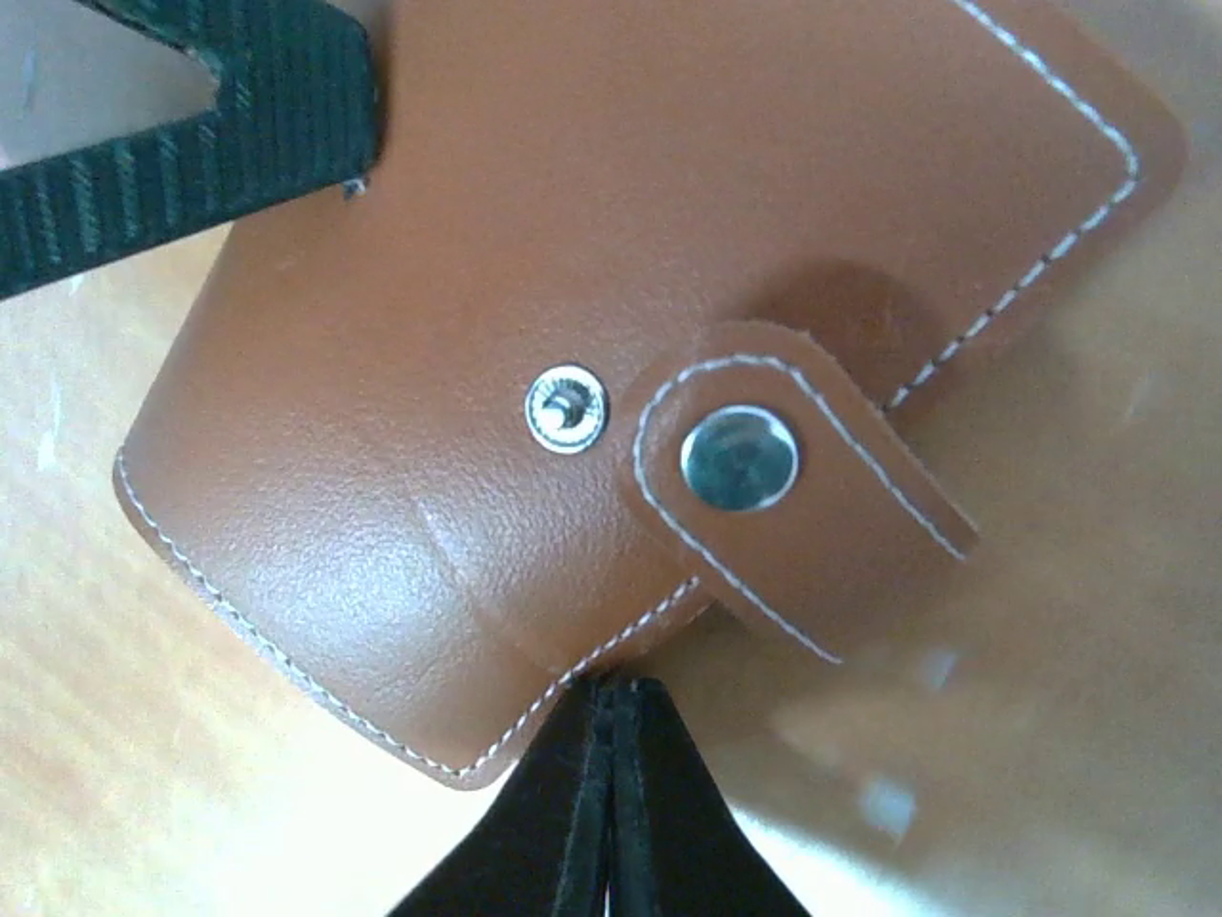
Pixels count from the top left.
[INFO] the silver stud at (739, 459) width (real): 1.1 centimeters.
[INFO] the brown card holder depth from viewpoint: 7.2 centimeters.
